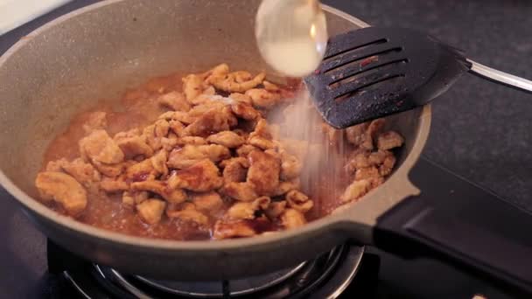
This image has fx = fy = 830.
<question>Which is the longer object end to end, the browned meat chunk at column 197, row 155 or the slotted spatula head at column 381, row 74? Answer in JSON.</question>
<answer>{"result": "slotted spatula head"}</answer>
